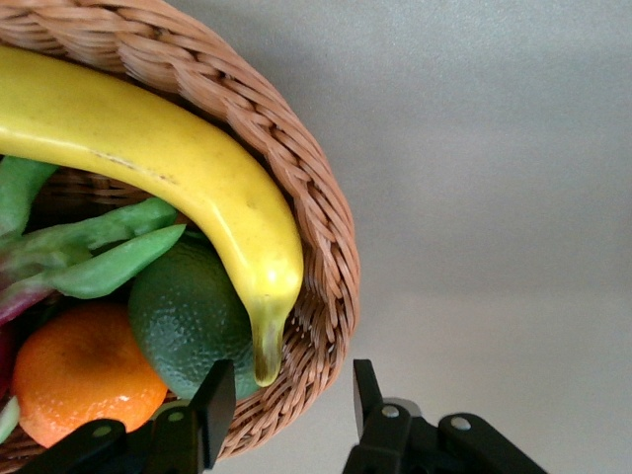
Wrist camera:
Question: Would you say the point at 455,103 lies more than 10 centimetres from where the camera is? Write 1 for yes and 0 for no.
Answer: 1

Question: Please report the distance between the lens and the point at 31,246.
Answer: Roughly 0.160 metres from the viewpoint.

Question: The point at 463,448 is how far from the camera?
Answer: Somewhere near 0.096 metres.

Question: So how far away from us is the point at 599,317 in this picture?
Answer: Somewhere near 0.268 metres.

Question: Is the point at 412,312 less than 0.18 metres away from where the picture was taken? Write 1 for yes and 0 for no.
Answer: 0

